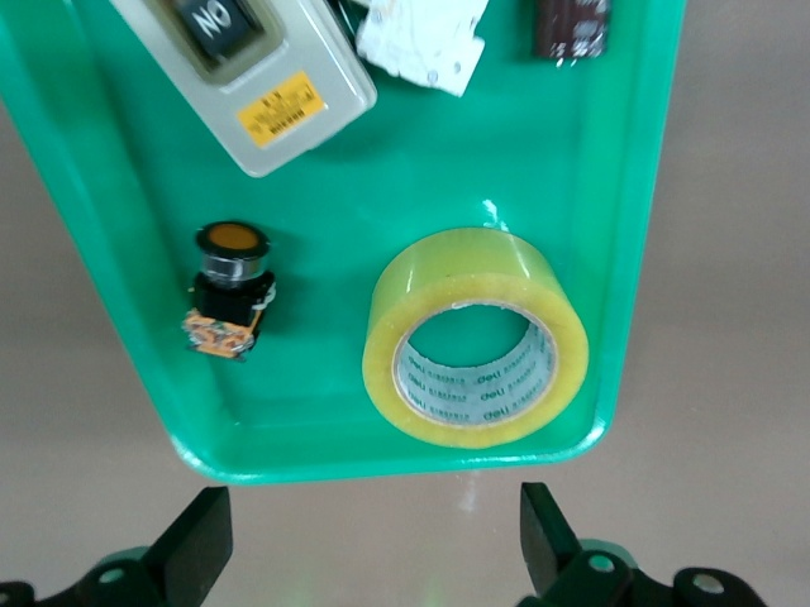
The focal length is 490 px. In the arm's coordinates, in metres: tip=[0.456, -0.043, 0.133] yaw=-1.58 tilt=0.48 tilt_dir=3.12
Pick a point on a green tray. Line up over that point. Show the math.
Green tray: pixel (547, 144)
Where the gripper would land: (387, 346)
Offset right in the image: about 0.077 m
Offset up in the image: about 0.082 m
Image right, in the arm's axes = (cos(yaw), sin(yaw)) = (cos(-1.58), sin(-1.58)) = (-0.009, -1.000)
Image up, in the arm's axes = (-sin(yaw), cos(yaw)) = (1.000, -0.009)
Move = offset right * image right + offset up * image up = 0.077 * (-0.009, -1.000) + 0.082 * (1.000, -0.009) = (0.081, -0.078) m
Goal = tip + move = (0.456, -0.043) + (0.081, -0.078) = (0.537, -0.121) m
Distance to move = sqrt(0.081^2 + (-0.078)^2) = 0.112 m
Lined up already (within 0.02 m)? 0.112 >= 0.02, so no
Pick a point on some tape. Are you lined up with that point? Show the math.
Tape: pixel (494, 404)
Where the gripper would land: (387, 346)
Offset right in the image: about 0.057 m
Offset up in the image: about -0.052 m
Image right, in the arm's axes = (cos(yaw), sin(yaw)) = (cos(-1.58), sin(-1.58)) = (-0.009, -1.000)
Image up, in the arm's axes = (-sin(yaw), cos(yaw)) = (1.000, -0.009)
Move = offset right * image right + offset up * image up = 0.057 * (-0.009, -1.000) + (-0.052) * (1.000, -0.009) = (-0.053, -0.057) m
Goal = tip + move = (0.456, -0.043) + (-0.053, -0.057) = (0.403, -0.100) m
Distance to move = sqrt((-0.053)^2 + (-0.057)^2) = 0.078 m
Lined up (within 0.02 m)? 0.078 >= 0.02, so no
